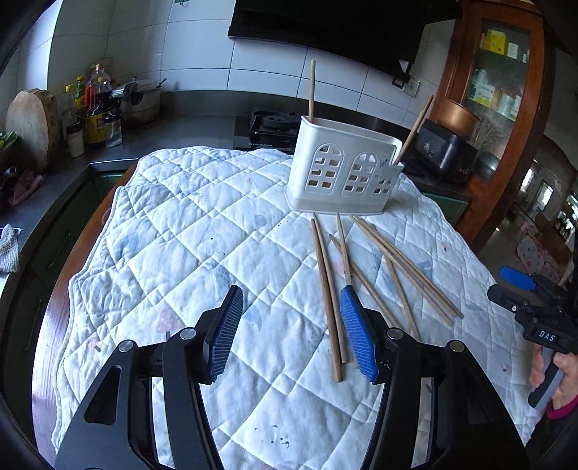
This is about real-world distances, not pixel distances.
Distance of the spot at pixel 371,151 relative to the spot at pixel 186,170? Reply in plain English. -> I get 34.7 centimeters.
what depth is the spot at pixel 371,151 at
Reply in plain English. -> Somewhere near 30.5 centimeters.
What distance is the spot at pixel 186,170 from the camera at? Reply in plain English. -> Maybe 40.3 centimeters.
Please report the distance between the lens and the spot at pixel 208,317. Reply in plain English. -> It's 8.4 centimeters away.
